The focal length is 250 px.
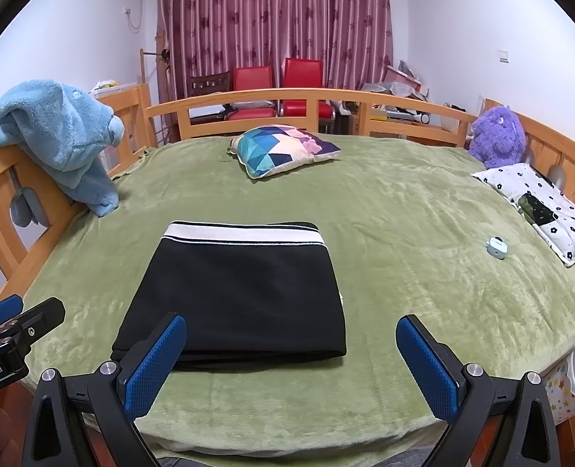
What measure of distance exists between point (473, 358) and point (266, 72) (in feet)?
8.16

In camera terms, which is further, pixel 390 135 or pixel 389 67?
pixel 389 67

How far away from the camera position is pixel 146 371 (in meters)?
0.07

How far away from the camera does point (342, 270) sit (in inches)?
18.01

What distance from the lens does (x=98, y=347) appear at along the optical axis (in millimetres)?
301

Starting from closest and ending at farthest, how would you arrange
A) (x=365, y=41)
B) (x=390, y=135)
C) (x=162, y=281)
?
(x=162, y=281)
(x=390, y=135)
(x=365, y=41)

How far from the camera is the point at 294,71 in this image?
1.96m

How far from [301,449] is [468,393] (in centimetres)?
27.6

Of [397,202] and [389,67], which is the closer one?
[397,202]

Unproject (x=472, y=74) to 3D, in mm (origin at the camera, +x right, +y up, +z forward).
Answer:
(1331, 1190, 1148)

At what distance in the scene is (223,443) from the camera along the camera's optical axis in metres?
0.22

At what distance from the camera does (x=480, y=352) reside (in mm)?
282

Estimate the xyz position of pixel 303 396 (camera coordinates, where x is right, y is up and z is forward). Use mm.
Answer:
(20, -209, 270)

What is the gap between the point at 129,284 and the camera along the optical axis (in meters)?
0.43

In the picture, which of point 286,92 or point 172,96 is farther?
point 172,96

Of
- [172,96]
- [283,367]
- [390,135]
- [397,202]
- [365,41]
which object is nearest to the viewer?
[283,367]

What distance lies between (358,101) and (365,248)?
916 mm

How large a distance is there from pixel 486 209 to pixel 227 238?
2.752 feet

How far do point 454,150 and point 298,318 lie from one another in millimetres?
1400

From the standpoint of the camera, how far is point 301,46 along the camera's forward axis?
193.1 cm

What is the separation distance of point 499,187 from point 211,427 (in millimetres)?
1247

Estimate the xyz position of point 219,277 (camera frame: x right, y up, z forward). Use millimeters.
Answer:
(-109, -70, 384)

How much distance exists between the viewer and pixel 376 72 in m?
2.11
